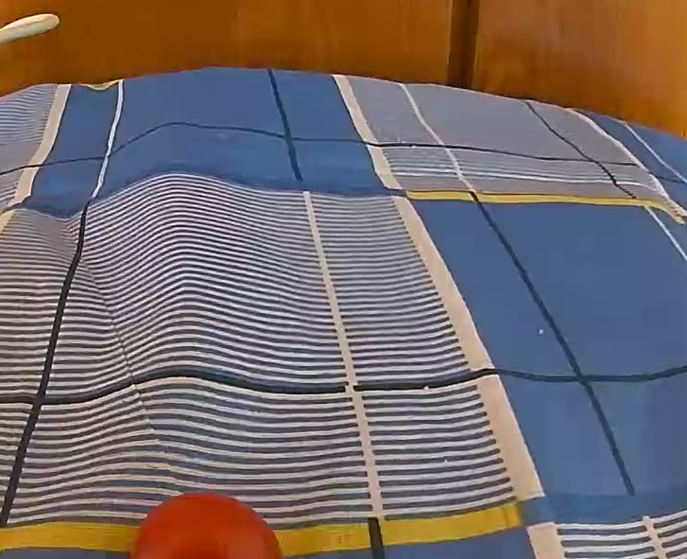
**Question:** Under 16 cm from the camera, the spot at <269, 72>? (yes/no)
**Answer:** no

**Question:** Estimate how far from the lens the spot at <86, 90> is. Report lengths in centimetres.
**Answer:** Around 32.9 cm.

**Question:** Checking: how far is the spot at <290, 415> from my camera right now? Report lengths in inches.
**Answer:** Roughly 5.9 in.

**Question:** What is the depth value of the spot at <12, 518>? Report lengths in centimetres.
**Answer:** 11.5 cm.

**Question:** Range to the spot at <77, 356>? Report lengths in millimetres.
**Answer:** The camera is 161 mm from the spot at <77, 356>.

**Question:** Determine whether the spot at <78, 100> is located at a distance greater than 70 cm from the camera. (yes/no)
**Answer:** no

